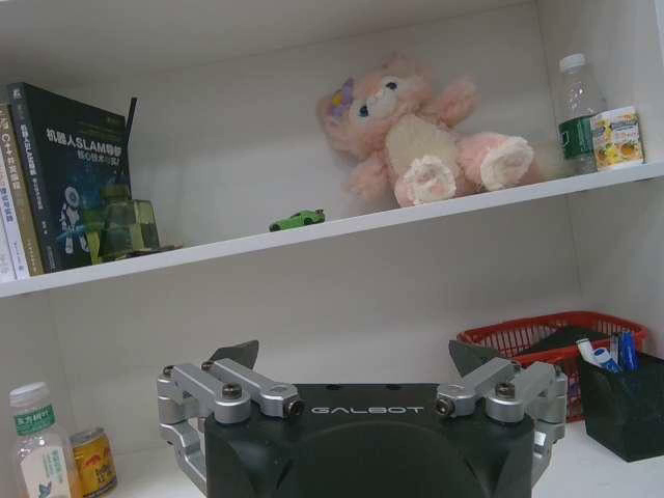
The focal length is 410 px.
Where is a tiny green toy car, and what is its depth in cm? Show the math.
Pixel: (296, 218)
Edge pixels: (270, 225), (324, 214)
Span in the image = sqrt((324 - 270)^2 + (225 - 214)^2) = 55 px
Physical span ≈ 7.9 cm
Distance = focal length * physical span / span in the image = 410 * 7.9 / 55 = 58.9 cm
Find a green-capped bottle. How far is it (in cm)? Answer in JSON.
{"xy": [34, 457], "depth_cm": 51.6}
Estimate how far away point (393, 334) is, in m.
0.743
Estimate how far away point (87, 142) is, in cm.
63.5
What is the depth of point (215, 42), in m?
0.650
